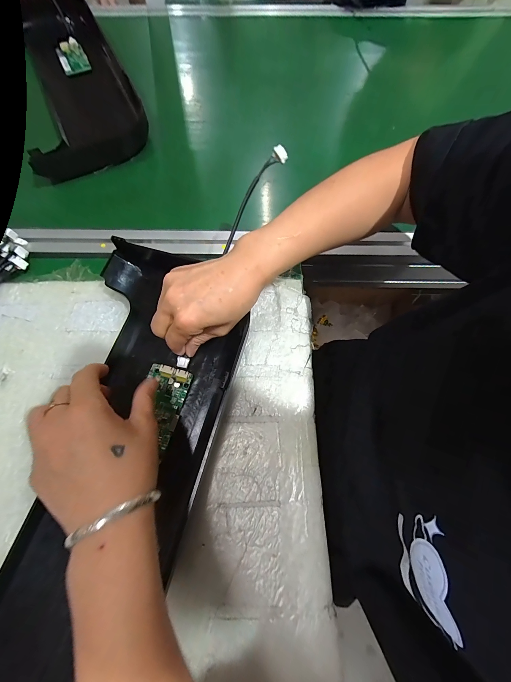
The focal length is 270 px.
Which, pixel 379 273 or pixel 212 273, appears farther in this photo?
pixel 379 273

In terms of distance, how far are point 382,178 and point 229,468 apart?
1.048 ft

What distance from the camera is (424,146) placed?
24.1 cm

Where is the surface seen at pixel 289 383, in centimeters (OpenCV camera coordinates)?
(3.8, 4.7, 29.3)

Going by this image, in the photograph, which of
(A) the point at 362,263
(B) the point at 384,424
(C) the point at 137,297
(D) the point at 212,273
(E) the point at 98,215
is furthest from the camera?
(E) the point at 98,215

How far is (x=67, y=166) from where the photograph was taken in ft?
1.314

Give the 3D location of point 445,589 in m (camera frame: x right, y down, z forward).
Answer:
(0.102, 0.134, 0.143)

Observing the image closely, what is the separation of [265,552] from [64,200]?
0.542 meters

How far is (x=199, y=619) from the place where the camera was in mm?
224

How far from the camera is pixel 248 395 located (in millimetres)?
288

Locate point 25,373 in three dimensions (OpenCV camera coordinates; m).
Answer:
(-0.259, 0.037, 0.300)

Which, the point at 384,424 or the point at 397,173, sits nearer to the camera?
the point at 397,173

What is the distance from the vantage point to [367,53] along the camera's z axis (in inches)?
21.06

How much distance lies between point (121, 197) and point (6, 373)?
0.312 meters

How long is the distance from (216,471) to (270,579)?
3.88 inches

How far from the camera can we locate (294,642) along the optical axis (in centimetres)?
21.6

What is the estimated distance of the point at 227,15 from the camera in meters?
0.601

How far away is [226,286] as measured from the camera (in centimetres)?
23.6

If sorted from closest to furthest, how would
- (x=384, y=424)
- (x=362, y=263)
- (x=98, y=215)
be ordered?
(x=384, y=424) → (x=362, y=263) → (x=98, y=215)

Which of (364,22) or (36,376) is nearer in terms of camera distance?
(36,376)

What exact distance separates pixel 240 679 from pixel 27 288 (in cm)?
45.2

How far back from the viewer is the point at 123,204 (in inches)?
17.44

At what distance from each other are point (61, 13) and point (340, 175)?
75.5cm
